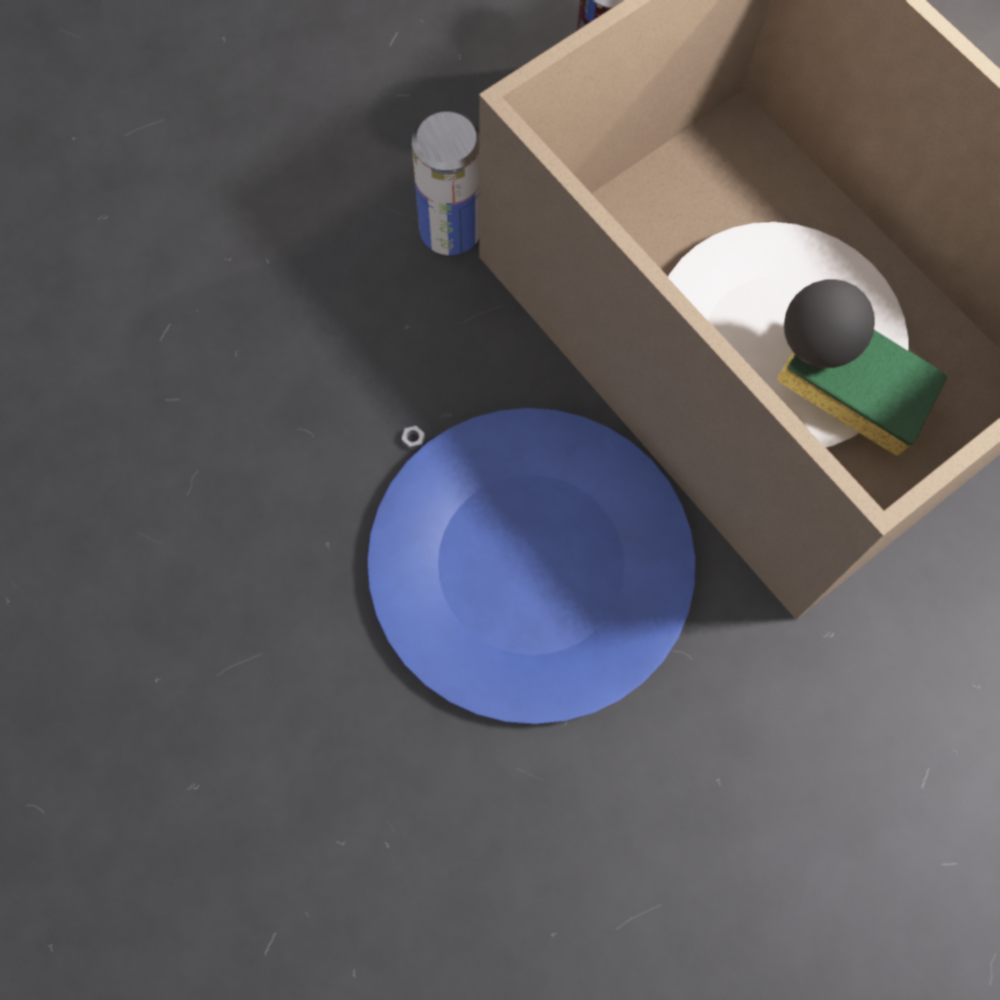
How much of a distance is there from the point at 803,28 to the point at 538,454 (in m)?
0.401

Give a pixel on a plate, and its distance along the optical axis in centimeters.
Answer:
[531, 565], 96.9 centimeters

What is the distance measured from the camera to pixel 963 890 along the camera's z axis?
0.899 metres

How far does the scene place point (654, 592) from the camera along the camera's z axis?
3.137 feet

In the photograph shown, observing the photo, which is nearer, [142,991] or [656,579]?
[142,991]

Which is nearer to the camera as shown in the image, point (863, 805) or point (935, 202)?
point (863, 805)

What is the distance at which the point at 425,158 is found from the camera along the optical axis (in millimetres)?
937

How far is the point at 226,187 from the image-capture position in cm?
107.9

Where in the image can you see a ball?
[829,323]

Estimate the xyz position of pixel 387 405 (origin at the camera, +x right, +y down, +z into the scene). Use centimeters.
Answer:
(-9.2, -7.7, 101.5)

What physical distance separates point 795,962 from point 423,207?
0.637 m

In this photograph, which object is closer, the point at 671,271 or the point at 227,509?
the point at 227,509

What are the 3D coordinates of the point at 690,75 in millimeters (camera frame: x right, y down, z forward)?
(156, -348, 1020)

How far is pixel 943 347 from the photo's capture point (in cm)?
103.6

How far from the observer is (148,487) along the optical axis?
989 mm

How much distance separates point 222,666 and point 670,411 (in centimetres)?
38.8

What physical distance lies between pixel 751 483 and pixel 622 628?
0.157m

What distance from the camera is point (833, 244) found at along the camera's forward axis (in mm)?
1046

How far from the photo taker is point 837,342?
2.983 ft
